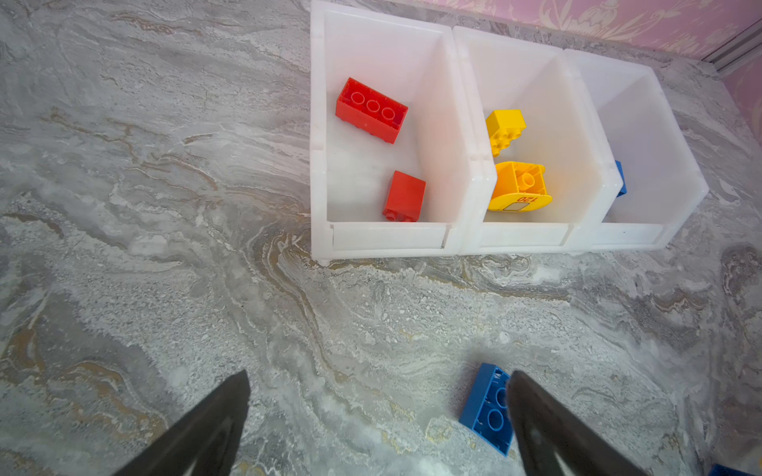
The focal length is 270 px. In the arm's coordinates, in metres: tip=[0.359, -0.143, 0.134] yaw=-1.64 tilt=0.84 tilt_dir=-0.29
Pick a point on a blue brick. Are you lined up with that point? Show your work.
Blue brick: pixel (485, 412)
Spot straight below the gripper: (337, 360)
Gap right in the picture ≈ 0.110 m
Gap up in the picture ≈ -0.034 m
Picture right, in the arm's axes = (cos(yaw), sin(yaw)) = (cos(-1.64), sin(-1.64)) = (-0.069, -0.998)
Picture up, in the arm's axes = (-sin(yaw), cos(yaw)) = (0.998, -0.069)
Move = gap right × picture right + gap up × picture up = 0.110 × (-0.069, -0.998) + (-0.034) × (0.998, -0.069) = (-0.042, -0.107) m
Target = tip + move = (0.359, -0.143) + (-0.042, -0.107) = (0.317, -0.250) m
Length of the move = √((-0.042)² + (-0.107)²) = 0.115 m
Lined up (within 0.02 m)? 0.115 ≥ 0.02, so no
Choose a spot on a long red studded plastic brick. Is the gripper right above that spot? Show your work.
Long red studded plastic brick: pixel (374, 113)
Spot straight below the gripper: (337, 360)
Gap right in the picture ≈ 0.022 m
Gap up in the picture ≈ 0.204 m
Picture right, in the arm's axes = (cos(yaw), sin(yaw)) = (cos(-1.64), sin(-1.64)) = (-0.069, -0.998)
Picture up, in the arm's axes = (-sin(yaw), cos(yaw)) = (0.998, -0.069)
Move = gap right × picture right + gap up × picture up = 0.022 × (-0.069, -0.998) + 0.204 × (0.998, -0.069) = (0.202, -0.036) m
Target = tip + move = (0.359, -0.143) + (0.202, -0.036) = (0.561, -0.179) m
Length of the move = √(0.202² + (-0.036)²) = 0.205 m
Lined up (within 0.02 m)? 0.205 ≥ 0.02, so no
